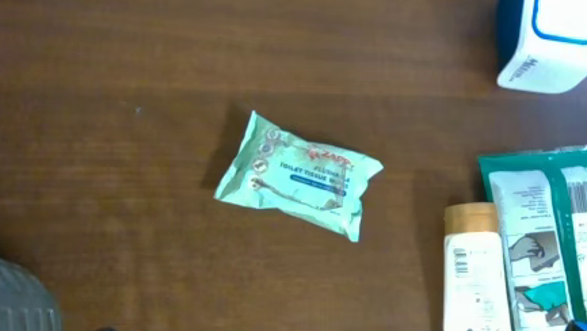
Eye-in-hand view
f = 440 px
The surface at (408, 3) — depth in inches?
Answer:
Approximately 18.6 in
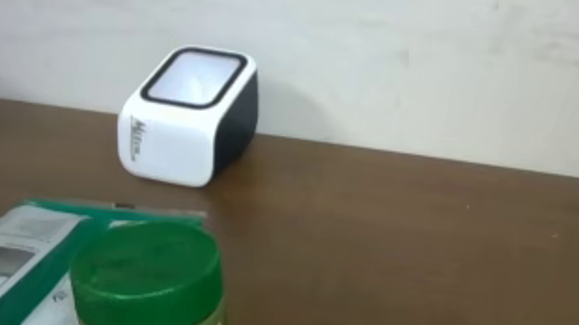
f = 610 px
The surface at (88, 247) — depth in inches?
Answer:
Approximately 11.8 in
